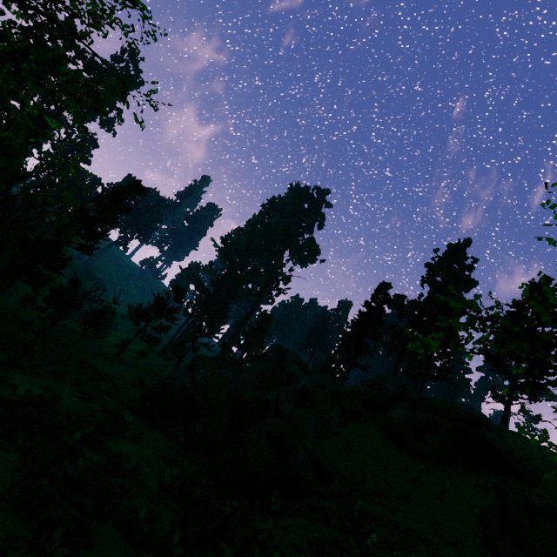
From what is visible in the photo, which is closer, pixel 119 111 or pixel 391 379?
pixel 391 379

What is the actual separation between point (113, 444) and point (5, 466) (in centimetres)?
526

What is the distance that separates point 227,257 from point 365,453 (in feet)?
217

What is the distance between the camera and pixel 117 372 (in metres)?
26.9

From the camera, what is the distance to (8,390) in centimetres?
945

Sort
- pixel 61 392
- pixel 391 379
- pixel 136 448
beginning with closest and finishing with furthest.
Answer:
pixel 136 448 < pixel 61 392 < pixel 391 379

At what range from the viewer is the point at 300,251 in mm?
68875

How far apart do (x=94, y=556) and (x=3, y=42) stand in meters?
17.0

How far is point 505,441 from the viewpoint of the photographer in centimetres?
1789

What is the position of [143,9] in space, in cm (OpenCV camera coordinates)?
(-563, -1121, 1159)

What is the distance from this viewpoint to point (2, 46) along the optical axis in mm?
10453

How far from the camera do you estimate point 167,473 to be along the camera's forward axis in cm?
1022

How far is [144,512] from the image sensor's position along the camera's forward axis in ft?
22.9

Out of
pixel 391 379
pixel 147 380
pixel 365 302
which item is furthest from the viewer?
pixel 365 302

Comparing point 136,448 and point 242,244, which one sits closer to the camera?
point 136,448

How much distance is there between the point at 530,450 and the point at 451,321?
738 inches

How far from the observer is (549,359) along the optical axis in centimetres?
404

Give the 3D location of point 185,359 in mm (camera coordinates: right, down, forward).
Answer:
(-23255, 20417, 69875)

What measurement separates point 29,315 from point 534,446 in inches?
2290

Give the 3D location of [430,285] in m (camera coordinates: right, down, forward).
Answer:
(29.40, 1.26, 53.91)

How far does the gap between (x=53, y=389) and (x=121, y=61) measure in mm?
88186

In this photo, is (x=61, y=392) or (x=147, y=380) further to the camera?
(x=147, y=380)

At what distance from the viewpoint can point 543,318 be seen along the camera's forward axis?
13.5ft
